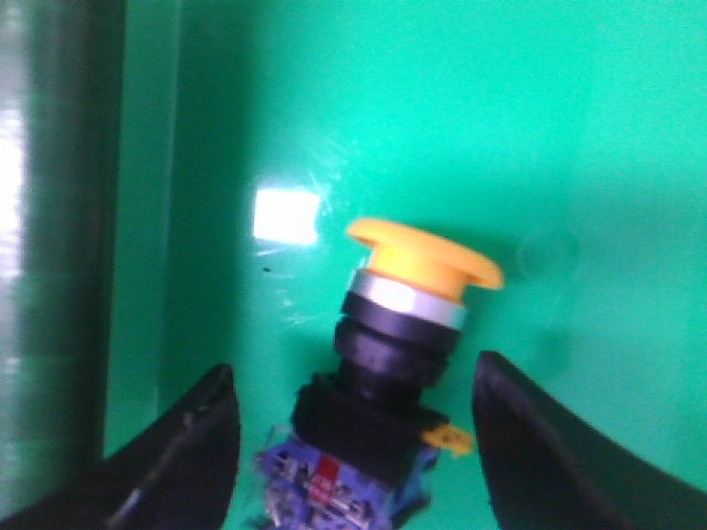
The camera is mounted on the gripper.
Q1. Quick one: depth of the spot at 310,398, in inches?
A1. Its depth is about 5.0in.

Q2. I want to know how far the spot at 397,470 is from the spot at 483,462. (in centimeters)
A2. Straight line: 1.8cm.

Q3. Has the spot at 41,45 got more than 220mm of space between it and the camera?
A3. no

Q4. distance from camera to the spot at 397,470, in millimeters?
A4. Somewhere near 114mm.

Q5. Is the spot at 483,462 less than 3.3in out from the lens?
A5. no

